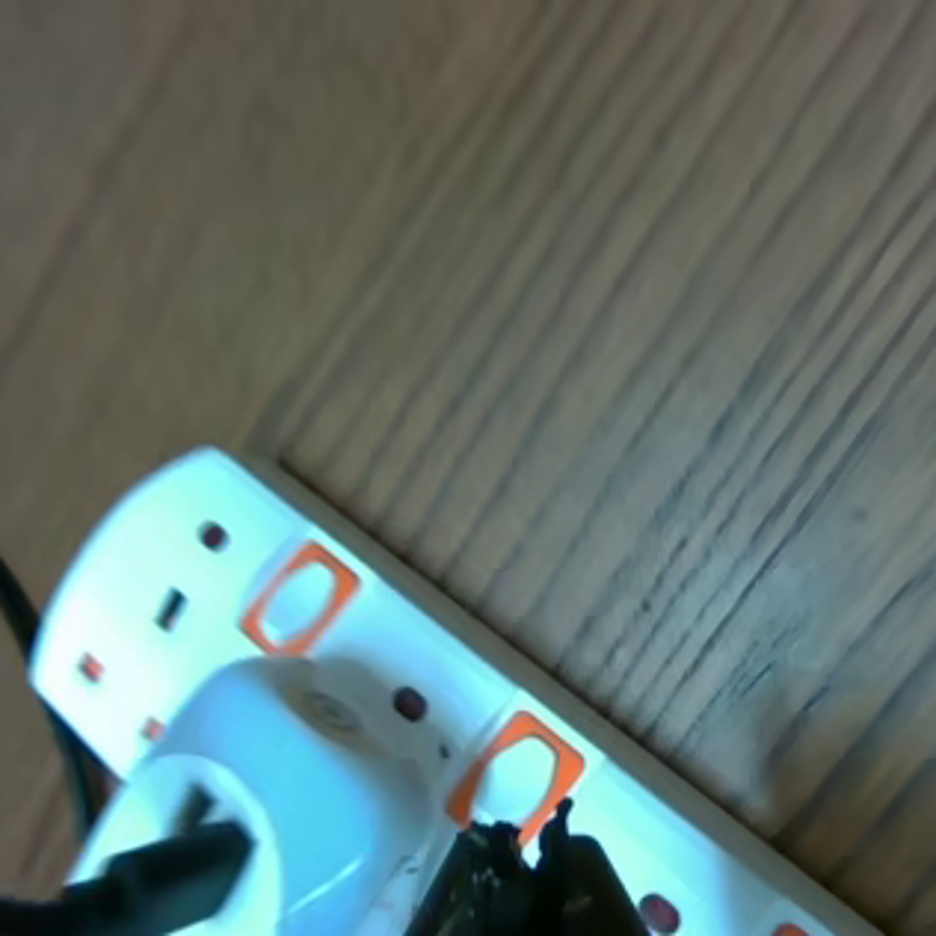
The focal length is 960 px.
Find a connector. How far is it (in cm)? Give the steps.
Pixel: (161, 890)
Endpoints: (83, 917), (251, 852)
Span in the image = sqrt((251 - 83)**2 + (917 - 852)**2) = 180 px
True span ~ 2.3 cm
Depth = focal length * true span / span in the image = 960 * 2.3 / 180 = 12.3 cm
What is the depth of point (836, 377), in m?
0.171
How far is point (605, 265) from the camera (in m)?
0.190
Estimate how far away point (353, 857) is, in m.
0.137
